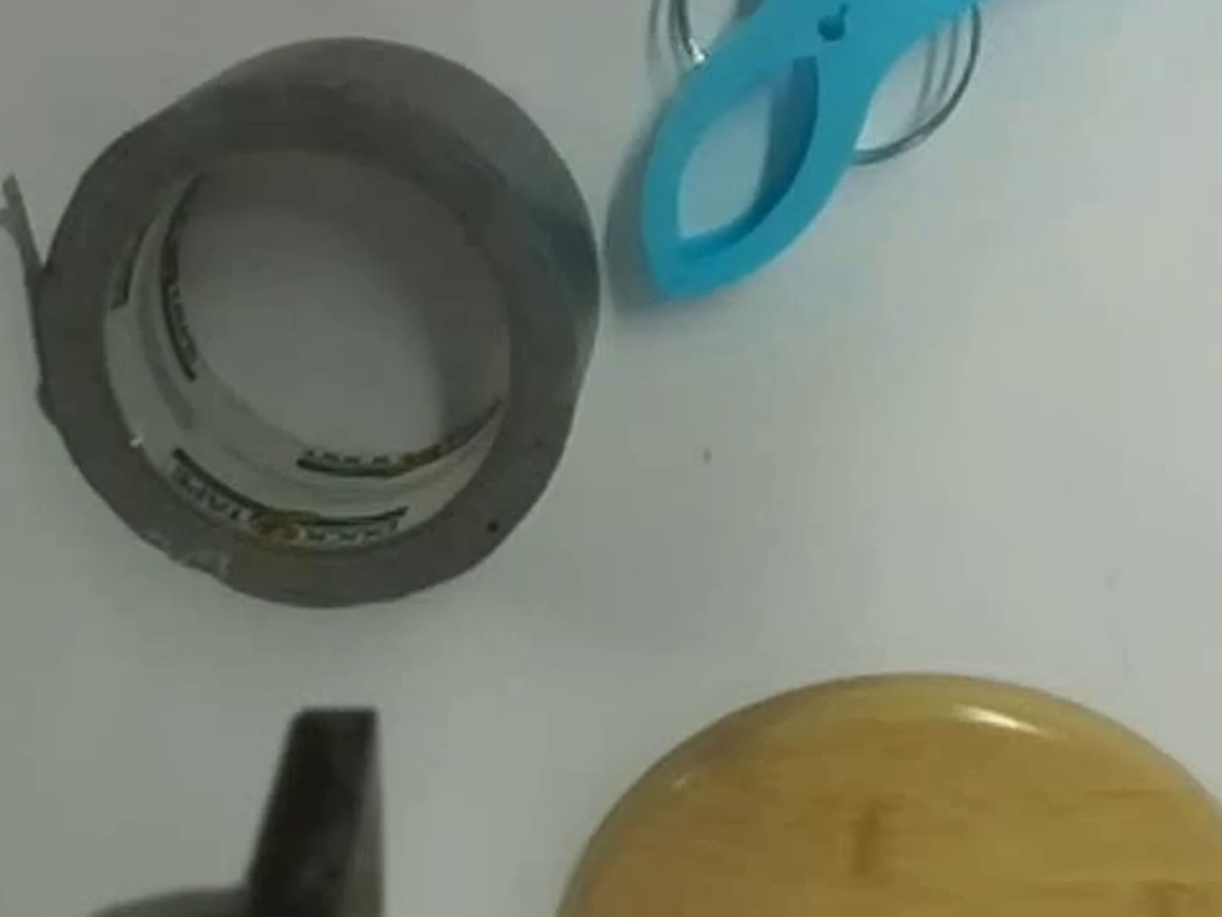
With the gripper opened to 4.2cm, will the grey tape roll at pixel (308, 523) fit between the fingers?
No.
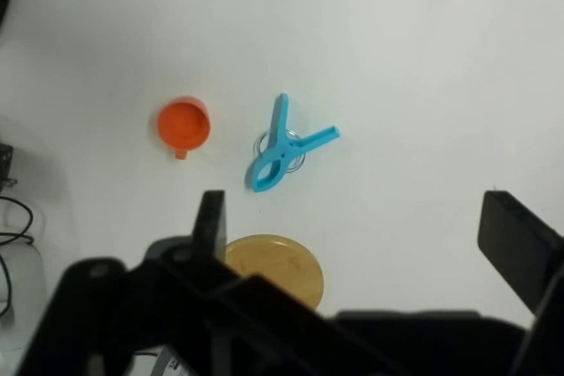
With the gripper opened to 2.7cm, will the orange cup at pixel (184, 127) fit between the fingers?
No.
